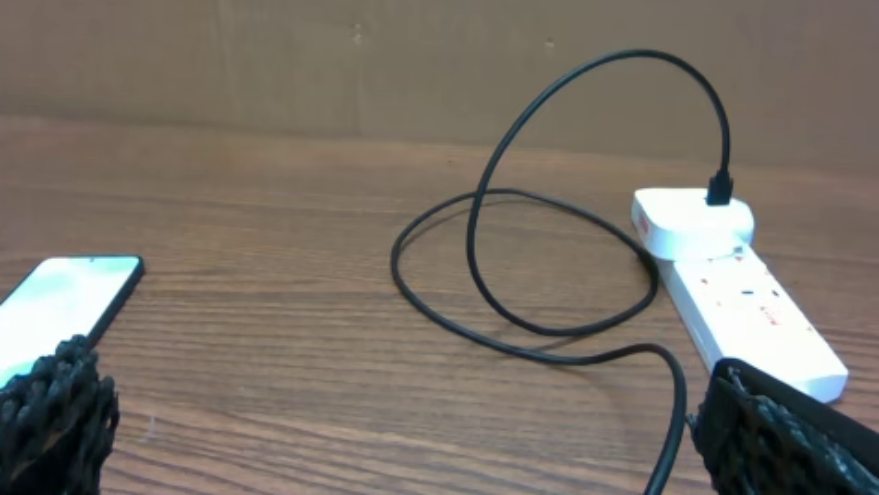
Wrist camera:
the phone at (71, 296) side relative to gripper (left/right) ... left
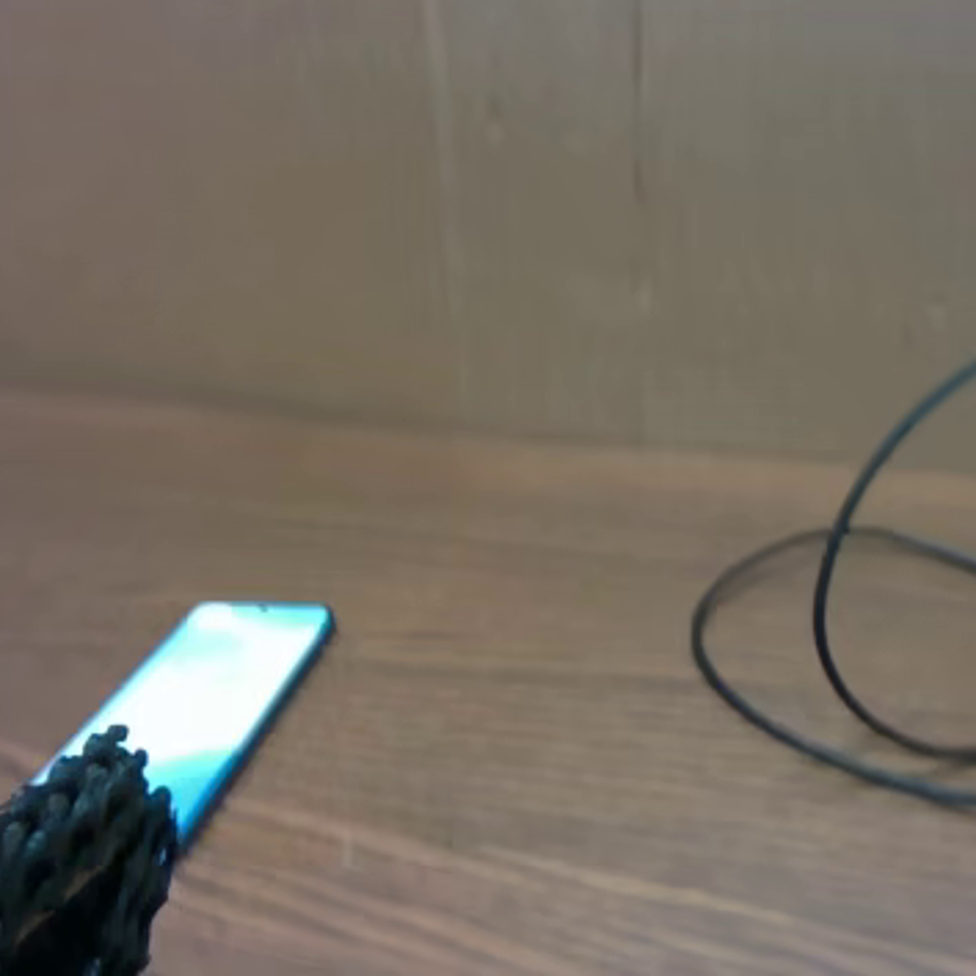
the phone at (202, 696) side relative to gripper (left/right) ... left
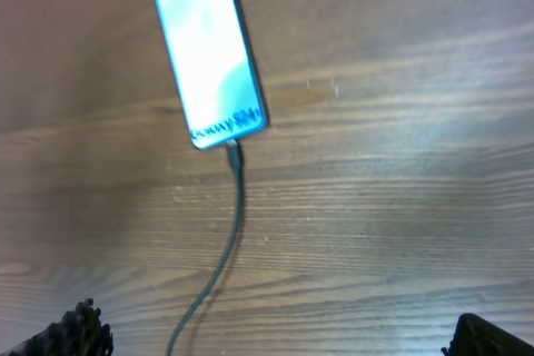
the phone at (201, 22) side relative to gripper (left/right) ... left
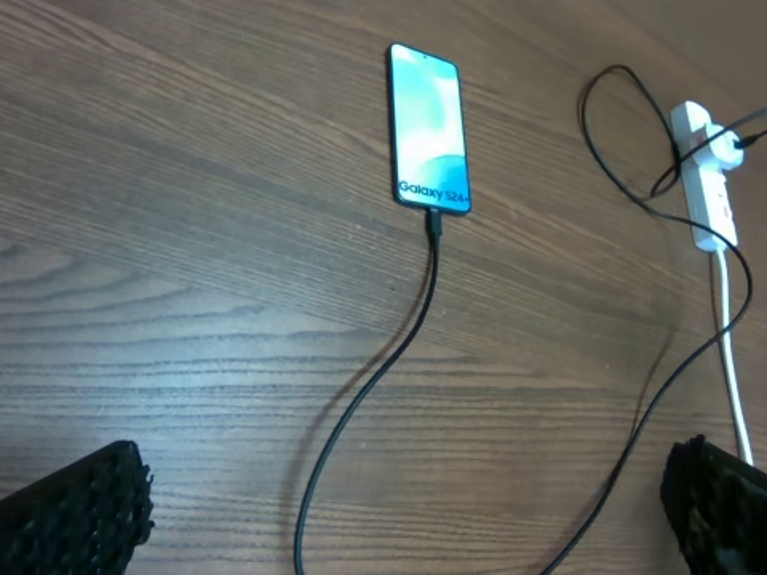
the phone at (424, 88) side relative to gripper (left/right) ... right
